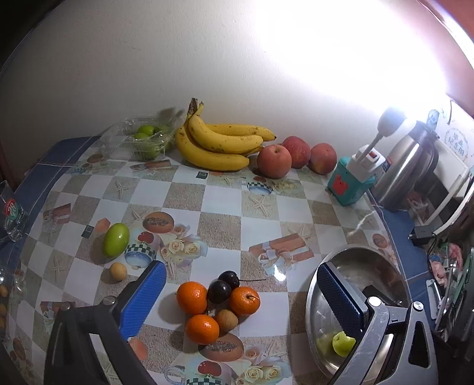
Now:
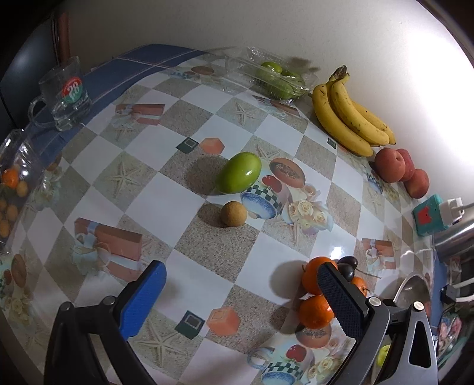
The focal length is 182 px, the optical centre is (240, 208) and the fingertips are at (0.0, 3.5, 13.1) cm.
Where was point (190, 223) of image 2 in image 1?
[98, 286]
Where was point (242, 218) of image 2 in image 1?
[121, 273]
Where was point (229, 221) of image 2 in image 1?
[115, 278]
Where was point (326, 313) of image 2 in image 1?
[205, 329]
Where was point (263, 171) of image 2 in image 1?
[138, 231]
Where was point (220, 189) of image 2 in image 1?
[106, 257]
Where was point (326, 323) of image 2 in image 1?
[213, 337]
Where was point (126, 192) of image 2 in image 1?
[61, 276]
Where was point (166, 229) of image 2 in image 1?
[85, 294]
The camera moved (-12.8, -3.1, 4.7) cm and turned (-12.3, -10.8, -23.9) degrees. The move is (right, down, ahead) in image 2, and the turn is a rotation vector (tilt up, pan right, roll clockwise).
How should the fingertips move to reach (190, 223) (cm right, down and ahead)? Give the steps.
Match in image 1: (98, 286)
Lens distortion: too large to triangulate
Depth ~ 17.6 cm
Right of the camera = (x - centre x) * depth / focal length = (190 - 240) * 17.6 / 182 = -4.8 cm
Down from the camera = (y - centre y) * depth / focal length = (223 - 208) * 17.6 / 182 = 1.5 cm
Offset = (right, down, depth) - fingertips = (-4.8, 1.5, 17.6) - (0.0, 3.5, 13.1) = (-4.8, -2.0, 4.5) cm
Is that point where the fingertips would close? no
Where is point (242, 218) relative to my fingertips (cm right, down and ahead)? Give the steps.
Match in image 1: (121, 273)
Lens distortion: too large to triangulate
Depth ~ 17.2 cm
Right of the camera = (x - centre x) * depth / focal length = (242 - 240) * 17.2 / 182 = 0.2 cm
Down from the camera = (y - centre y) * depth / focal length = (218 - 208) * 17.2 / 182 = 0.9 cm
Offset = (right, down, depth) - fingertips = (0.2, 0.9, 17.2) - (0.0, 3.5, 13.1) = (0.2, -2.6, 4.1) cm
Is that point where the fingertips would close? no
